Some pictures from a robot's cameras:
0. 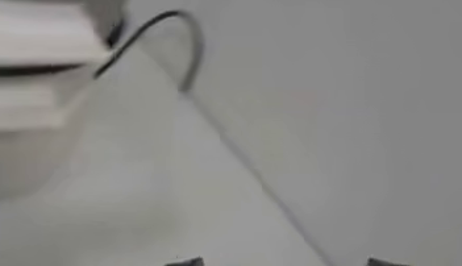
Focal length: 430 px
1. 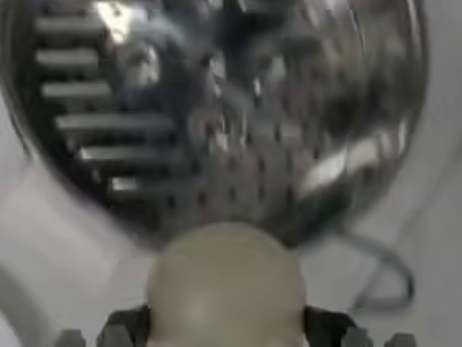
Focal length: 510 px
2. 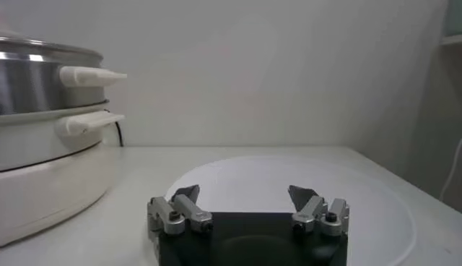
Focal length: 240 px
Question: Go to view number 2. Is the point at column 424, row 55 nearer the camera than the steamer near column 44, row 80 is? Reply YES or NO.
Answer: NO

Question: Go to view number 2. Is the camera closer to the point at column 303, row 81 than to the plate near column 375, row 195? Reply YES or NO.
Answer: NO

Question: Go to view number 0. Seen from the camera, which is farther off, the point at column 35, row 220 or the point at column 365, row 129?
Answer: The point at column 365, row 129 is more distant.

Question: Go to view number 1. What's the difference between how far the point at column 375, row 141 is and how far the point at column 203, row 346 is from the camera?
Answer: That's about 20.2 centimeters.

